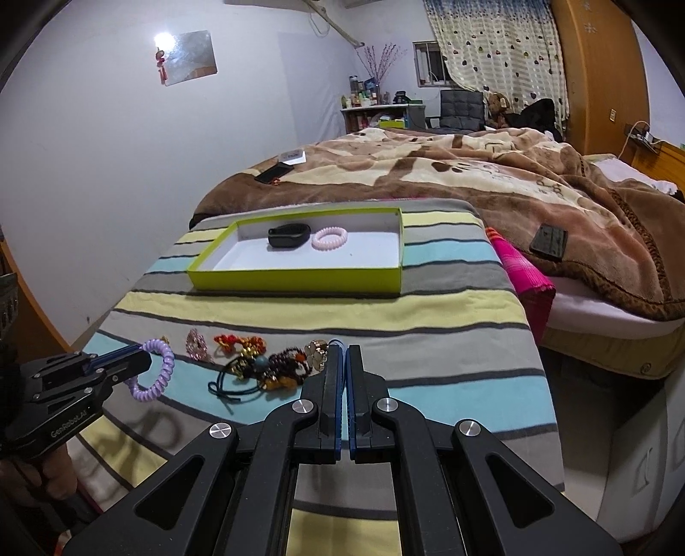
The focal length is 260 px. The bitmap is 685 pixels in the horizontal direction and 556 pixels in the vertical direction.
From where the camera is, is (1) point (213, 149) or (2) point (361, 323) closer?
(2) point (361, 323)

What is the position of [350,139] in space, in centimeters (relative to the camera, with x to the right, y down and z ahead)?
(5.7, -83.3, 131.6)

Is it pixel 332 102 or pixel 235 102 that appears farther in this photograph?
pixel 332 102

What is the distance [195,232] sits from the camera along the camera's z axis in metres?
0.515

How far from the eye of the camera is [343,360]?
11.5 cm

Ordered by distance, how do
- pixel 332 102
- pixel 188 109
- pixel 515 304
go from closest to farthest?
1. pixel 515 304
2. pixel 188 109
3. pixel 332 102

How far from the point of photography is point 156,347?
0.171 meters

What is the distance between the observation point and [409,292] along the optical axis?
265 millimetres

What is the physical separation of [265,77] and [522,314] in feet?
7.195

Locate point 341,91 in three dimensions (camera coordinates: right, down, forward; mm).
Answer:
(2, -1992, 2144)

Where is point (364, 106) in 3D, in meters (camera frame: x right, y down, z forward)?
(0.240, -1.801, 2.166)

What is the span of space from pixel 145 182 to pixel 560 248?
1824mm

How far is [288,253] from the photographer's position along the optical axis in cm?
36.2

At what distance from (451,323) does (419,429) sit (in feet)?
0.580

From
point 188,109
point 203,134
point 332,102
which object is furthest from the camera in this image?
point 332,102

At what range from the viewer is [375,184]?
742 millimetres

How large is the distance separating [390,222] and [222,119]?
167.9 cm

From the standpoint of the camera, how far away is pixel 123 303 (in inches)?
13.47

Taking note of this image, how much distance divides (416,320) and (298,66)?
7.939ft

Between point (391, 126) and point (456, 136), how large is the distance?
1311 mm

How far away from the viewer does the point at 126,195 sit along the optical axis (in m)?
1.054

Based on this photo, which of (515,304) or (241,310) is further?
(241,310)

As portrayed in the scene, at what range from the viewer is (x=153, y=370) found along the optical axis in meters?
0.227
